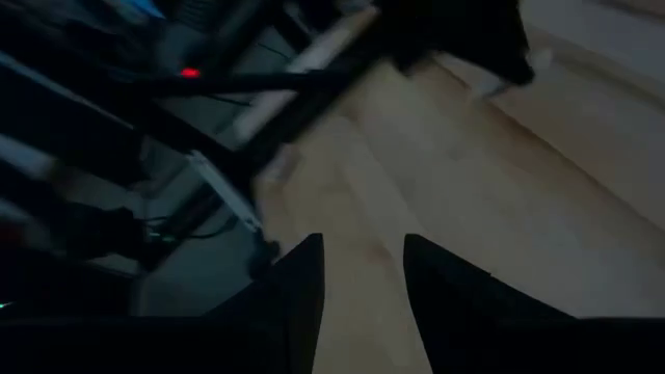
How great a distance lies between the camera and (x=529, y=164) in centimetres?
31.3

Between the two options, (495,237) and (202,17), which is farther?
(202,17)

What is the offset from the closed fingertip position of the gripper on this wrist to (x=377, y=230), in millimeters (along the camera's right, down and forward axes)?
(37, 27, 272)

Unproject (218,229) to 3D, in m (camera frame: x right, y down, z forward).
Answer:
(-0.203, 0.068, 0.591)

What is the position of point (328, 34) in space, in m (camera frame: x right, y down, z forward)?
(-0.012, -0.286, 0.621)

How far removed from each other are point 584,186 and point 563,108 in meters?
0.084

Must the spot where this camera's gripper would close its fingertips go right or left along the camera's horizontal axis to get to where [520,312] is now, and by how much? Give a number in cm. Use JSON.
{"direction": "right", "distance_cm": 2.2}

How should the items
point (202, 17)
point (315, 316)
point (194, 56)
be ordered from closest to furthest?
point (315, 316), point (194, 56), point (202, 17)

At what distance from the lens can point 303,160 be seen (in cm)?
51.7

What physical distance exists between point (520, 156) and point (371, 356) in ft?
0.781

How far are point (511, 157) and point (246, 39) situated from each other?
68.1 centimetres

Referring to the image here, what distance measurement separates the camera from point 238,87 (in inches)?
18.21

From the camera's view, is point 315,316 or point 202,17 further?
point 202,17

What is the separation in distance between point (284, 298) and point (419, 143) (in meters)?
0.362

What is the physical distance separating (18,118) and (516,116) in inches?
138.03

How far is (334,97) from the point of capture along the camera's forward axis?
0.533 m

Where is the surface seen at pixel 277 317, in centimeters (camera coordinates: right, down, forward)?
(-1.0, 2.2, 5.7)

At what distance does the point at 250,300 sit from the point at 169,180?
10.420ft

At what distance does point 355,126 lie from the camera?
1.575 ft

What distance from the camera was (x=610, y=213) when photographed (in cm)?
26.0

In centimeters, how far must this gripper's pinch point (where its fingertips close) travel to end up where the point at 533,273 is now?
22.7

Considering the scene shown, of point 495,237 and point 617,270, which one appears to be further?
point 495,237

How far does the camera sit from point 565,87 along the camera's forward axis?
12.74 inches

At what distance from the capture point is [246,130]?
2.099 ft

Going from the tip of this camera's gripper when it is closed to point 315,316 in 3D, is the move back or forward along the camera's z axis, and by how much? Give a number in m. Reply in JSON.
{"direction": "back", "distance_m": 0.023}

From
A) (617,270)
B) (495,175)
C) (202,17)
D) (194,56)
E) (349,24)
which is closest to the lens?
(617,270)

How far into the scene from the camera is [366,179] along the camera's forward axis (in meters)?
0.425
